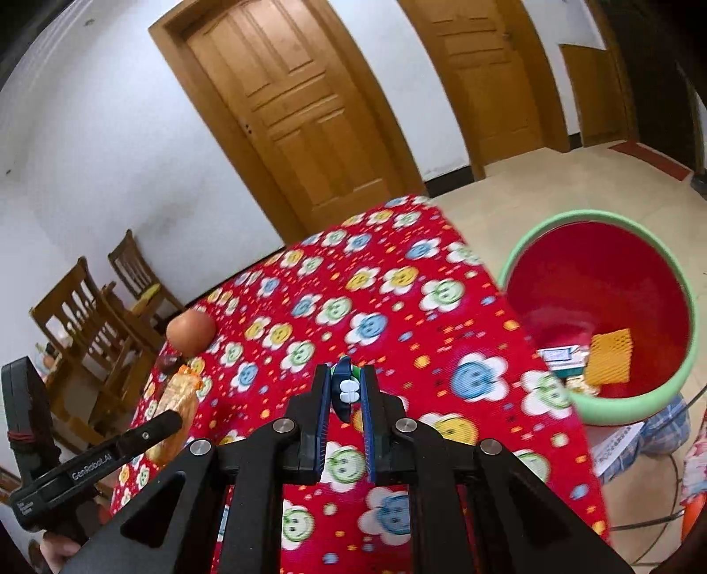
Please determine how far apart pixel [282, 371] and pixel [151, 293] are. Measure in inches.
74.4 inches
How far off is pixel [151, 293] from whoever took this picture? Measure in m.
1.591 meters
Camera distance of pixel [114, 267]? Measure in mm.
1563 millimeters
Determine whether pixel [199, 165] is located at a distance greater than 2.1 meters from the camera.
no
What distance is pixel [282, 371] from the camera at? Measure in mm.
258 millimeters
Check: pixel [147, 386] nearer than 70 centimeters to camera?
yes
